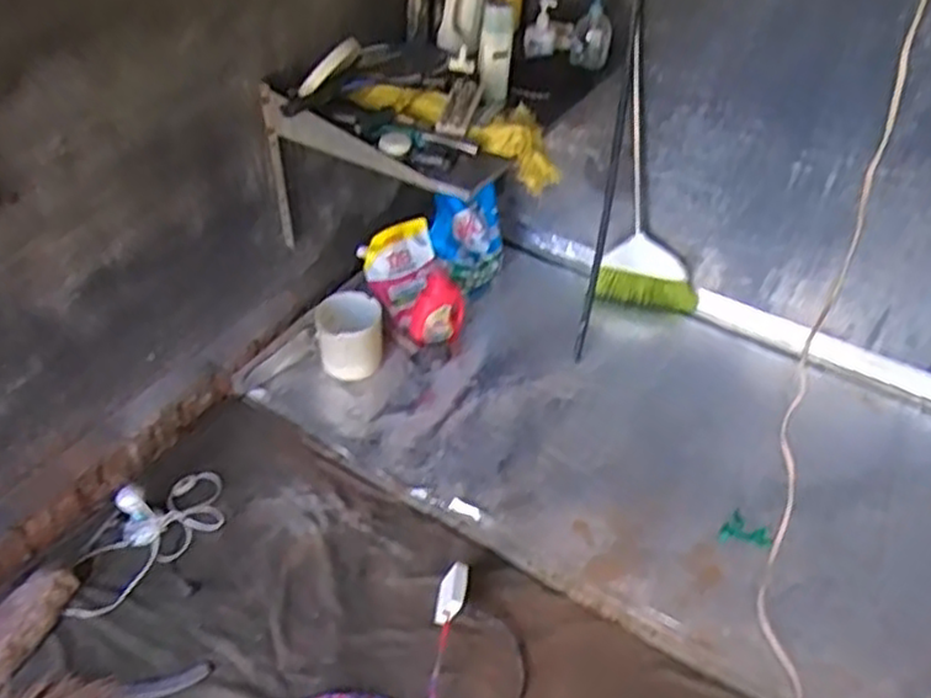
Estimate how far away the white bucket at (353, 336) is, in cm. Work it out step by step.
Edge pixels: (349, 290), (348, 382)
Real size ≈ 23.1 cm
Apparent size = √((349 − 348)² + (382 − 290)²) = 92 px
Focal length ≈ 770 px
Distance from the camera = focal length × real size ÷ apparent size = 770 × 23.1 ÷ 92 = 193.3 cm
